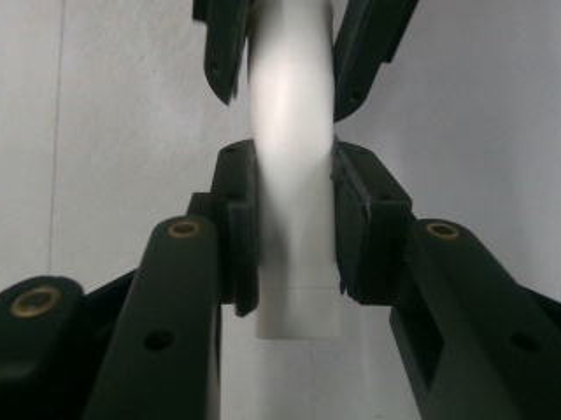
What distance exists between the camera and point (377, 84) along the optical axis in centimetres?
13.7

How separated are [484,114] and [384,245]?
92mm

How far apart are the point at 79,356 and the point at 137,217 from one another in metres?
0.083

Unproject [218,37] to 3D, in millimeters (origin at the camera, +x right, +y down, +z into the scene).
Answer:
(-15, -42, 93)

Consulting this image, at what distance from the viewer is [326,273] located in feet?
0.274

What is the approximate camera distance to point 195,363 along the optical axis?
0.045 m

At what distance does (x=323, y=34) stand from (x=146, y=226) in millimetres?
86

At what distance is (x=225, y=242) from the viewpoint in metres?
0.071

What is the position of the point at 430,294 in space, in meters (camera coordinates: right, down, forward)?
(0.024, 0.014, 0.061)

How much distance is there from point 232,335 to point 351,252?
69mm

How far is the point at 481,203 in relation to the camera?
13.2cm

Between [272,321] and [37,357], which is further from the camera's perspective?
[272,321]

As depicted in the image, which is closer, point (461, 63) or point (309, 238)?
point (309, 238)

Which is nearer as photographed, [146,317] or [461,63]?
[146,317]

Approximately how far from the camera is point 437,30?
139 millimetres

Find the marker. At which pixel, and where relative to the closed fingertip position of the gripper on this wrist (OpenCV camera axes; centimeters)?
(293,86), offset (0.2, -2.3, -2.3)

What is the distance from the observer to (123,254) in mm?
131

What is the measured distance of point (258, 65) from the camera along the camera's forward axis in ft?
0.288
